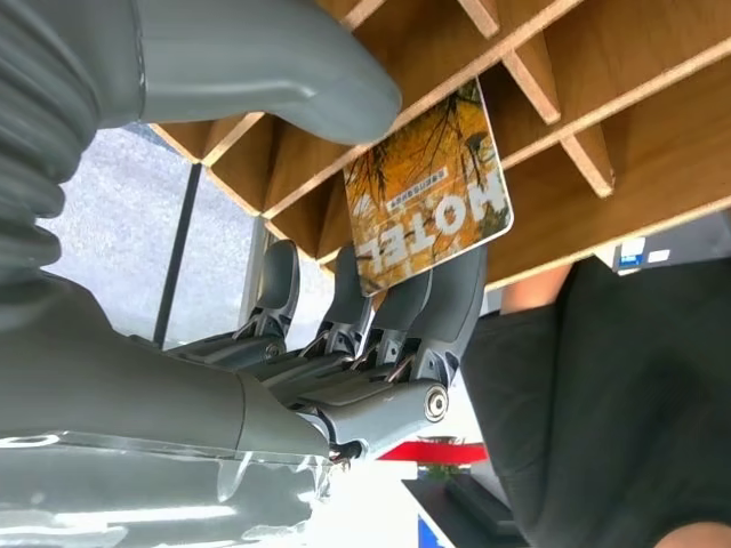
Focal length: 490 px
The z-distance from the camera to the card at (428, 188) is 15.2cm.
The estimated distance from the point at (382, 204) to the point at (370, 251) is 1.6cm.
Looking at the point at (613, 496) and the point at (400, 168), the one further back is the point at (613, 496).
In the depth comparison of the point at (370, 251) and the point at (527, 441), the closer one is the point at (370, 251).
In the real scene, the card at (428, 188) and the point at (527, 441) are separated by 46.7cm, point to point.
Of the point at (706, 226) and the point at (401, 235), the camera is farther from the point at (706, 226).
